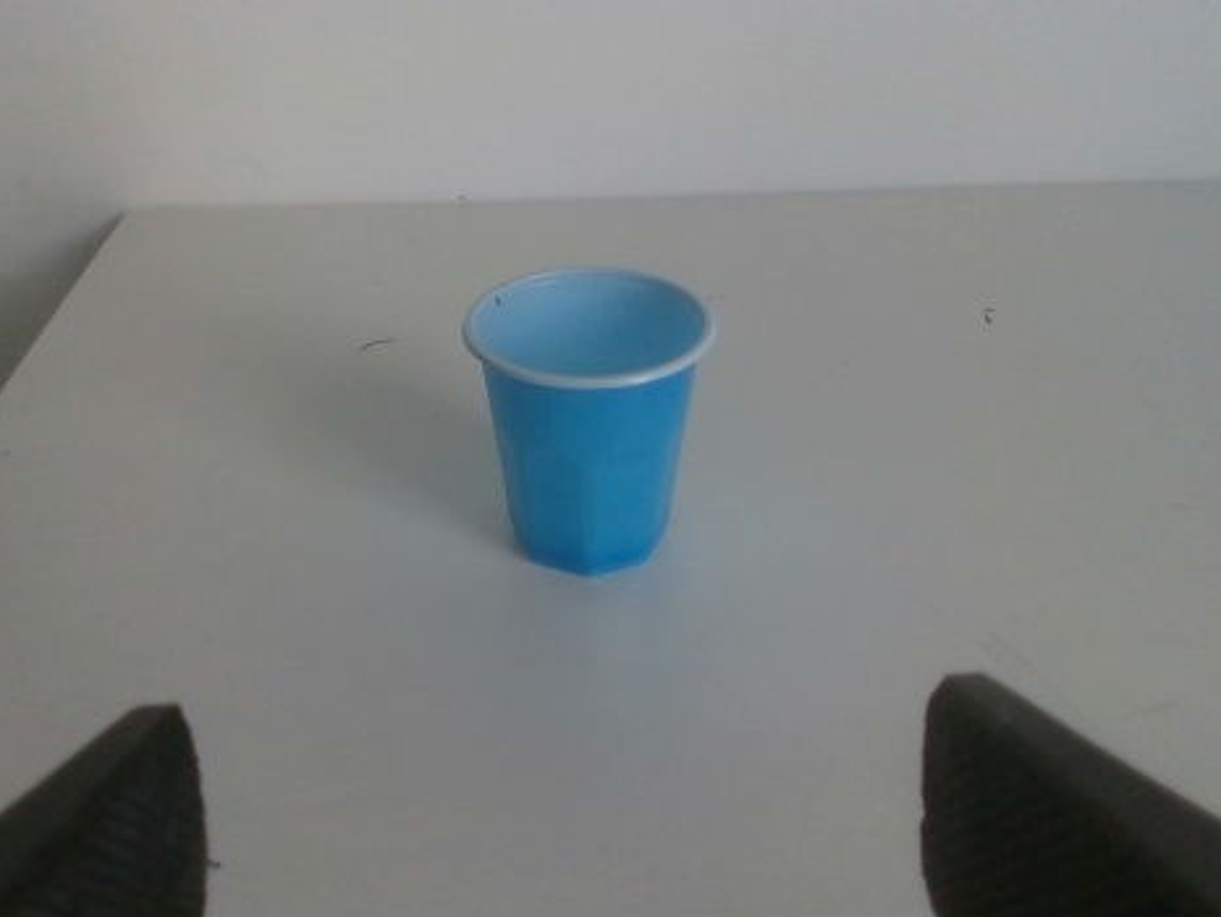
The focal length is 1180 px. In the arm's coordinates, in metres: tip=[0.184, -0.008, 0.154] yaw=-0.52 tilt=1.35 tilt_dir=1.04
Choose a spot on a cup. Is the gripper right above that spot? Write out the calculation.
Cup: pixel (590, 339)
Going straight down, the gripper lands: below the image
Gap right in the image ≈ 0.020 m
Gap up in the image ≈ 0.267 m
Image right, in the arm's axes = (cos(yaw), sin(yaw)) = (cos(-0.52), sin(-0.52)) = (0.868, -0.497)
Image up, in the arm's axes = (-sin(yaw), cos(yaw)) = (0.497, 0.868)
Move = gap right × image right + gap up × image up = 0.020 × (0.868, -0.497) + 0.267 × (0.497, 0.868) = (0.150, 0.222) m
Target = tip + move = (0.184, -0.008) + (0.150, 0.222) = (0.334, 0.214) m
Length of the move = √(0.150² + 0.222²) = 0.268 m
Lined up (within 0.02 m)? 0.268 ≥ 0.02, so no
